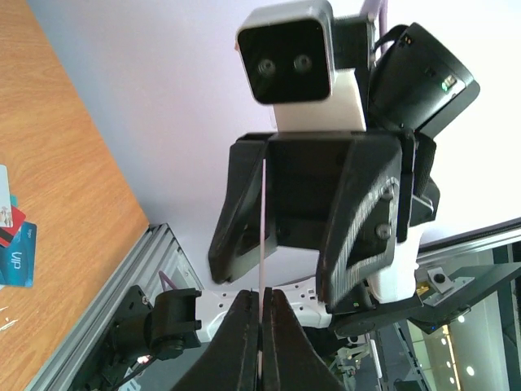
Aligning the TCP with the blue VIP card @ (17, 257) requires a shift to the left.
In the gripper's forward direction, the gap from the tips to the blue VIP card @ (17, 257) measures 24 centimeters.
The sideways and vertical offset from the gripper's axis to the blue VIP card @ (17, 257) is 30 centimeters left and 17 centimeters down.
